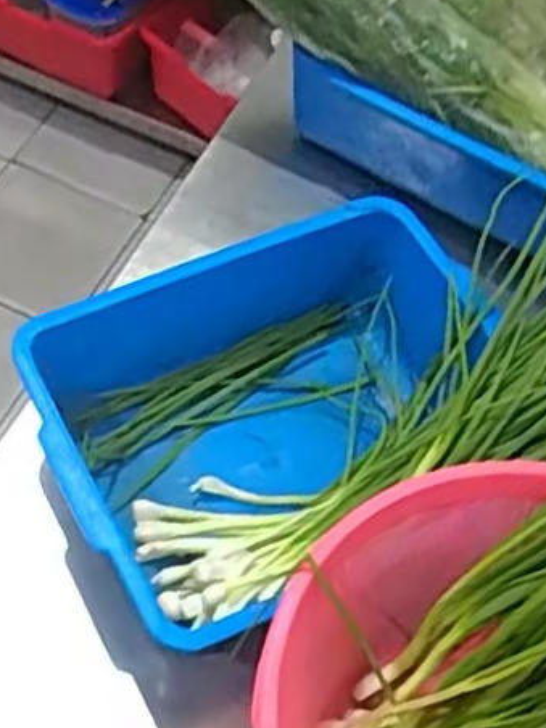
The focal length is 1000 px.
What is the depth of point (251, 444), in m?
0.606
